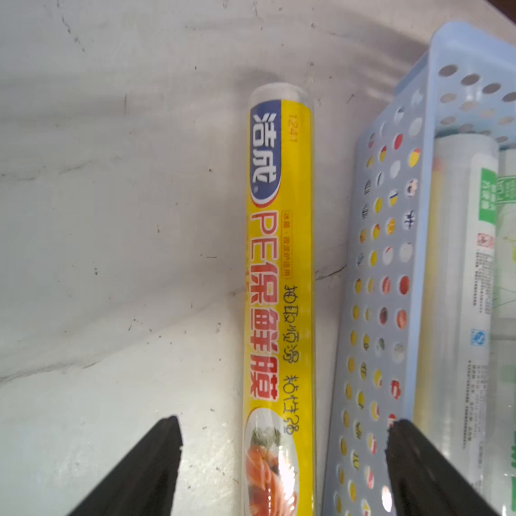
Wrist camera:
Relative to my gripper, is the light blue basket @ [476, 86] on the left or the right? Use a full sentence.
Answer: To center on the light blue basket @ [476, 86], the arm must translate right.
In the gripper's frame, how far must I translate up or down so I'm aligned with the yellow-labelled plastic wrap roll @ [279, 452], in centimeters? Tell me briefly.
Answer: Move the gripper 6.7 cm down.
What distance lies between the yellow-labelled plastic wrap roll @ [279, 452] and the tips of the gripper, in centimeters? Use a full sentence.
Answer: The distance separating the yellow-labelled plastic wrap roll @ [279, 452] from the fingertips is 7.7 cm.
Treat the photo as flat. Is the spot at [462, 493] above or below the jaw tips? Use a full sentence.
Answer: In the photo, the spot at [462, 493] is below the jaw tips.
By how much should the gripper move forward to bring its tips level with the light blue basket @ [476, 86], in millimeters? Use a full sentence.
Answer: The remaining forward travel before the fingers are even with the light blue basket @ [476, 86] is 119 mm.
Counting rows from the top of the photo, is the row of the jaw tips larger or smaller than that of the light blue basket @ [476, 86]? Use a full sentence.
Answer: The row number is larger for the jaw tips.
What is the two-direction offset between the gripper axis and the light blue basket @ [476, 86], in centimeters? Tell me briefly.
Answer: Shift 9.9 cm right and 9.5 cm up.
